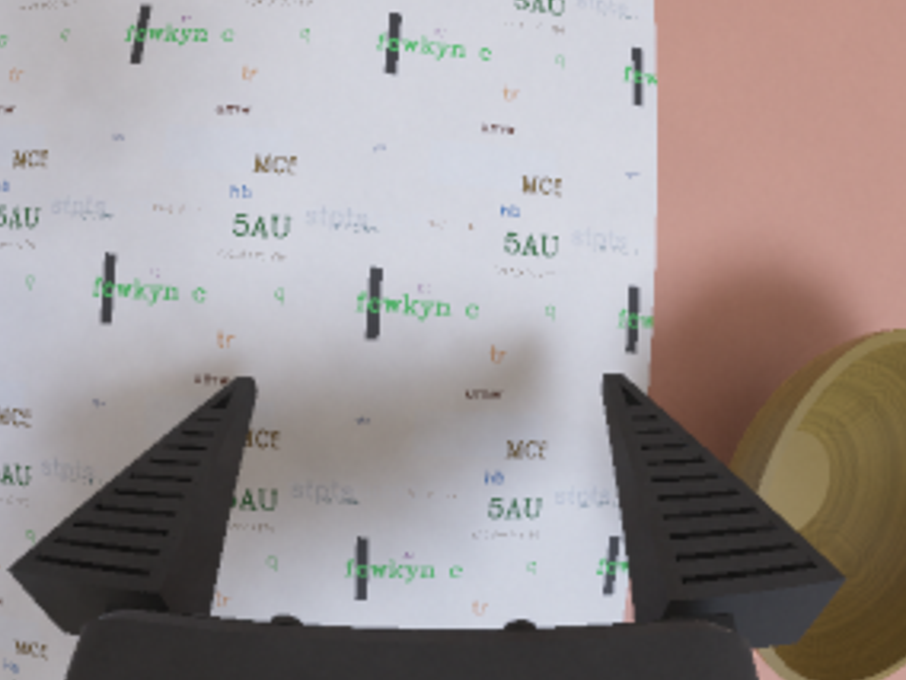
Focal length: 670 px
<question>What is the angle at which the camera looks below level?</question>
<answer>81 deg</answer>
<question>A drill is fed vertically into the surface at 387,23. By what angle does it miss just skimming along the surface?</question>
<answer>90 deg</answer>
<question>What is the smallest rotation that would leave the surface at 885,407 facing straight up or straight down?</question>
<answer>53 deg</answer>
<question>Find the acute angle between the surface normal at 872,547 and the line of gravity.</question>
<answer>51 deg</answer>
